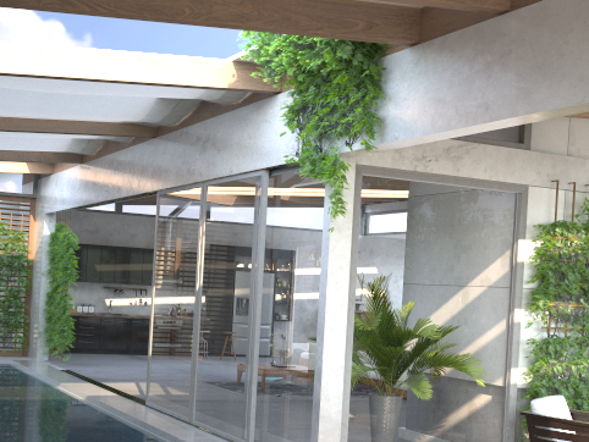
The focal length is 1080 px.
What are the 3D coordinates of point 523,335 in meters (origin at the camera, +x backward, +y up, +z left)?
(-10.00, -1.07, -2.15)

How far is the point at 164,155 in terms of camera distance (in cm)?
1388

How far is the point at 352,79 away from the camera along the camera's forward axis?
28.0 ft

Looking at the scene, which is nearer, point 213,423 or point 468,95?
point 468,95

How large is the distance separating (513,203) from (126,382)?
8.72 meters

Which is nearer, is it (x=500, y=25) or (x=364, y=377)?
(x=500, y=25)

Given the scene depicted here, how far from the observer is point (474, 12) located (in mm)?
7388

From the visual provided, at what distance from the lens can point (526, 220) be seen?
10.0 meters

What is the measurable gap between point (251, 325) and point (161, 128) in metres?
4.22

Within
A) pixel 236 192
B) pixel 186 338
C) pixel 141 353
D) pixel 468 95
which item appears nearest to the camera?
pixel 468 95

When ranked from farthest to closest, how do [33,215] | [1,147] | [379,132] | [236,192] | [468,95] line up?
1. [33,215]
2. [1,147]
3. [236,192]
4. [379,132]
5. [468,95]

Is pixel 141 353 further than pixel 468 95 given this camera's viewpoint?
Yes

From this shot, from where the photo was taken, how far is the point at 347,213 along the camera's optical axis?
9278 millimetres

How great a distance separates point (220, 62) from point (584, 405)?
4684 millimetres

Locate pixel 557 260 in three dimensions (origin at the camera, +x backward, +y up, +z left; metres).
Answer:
(-9.96, -0.36, -2.46)

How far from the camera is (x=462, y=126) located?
7364mm

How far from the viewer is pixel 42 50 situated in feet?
31.6

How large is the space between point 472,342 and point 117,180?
7589mm

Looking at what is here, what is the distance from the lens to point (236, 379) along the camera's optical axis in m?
11.0

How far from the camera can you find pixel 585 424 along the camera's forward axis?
8.38m

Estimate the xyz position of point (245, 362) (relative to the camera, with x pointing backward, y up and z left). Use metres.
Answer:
(-10.83, -1.41, 0.49)

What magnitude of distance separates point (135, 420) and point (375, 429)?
4123 millimetres

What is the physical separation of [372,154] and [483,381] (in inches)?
92.8
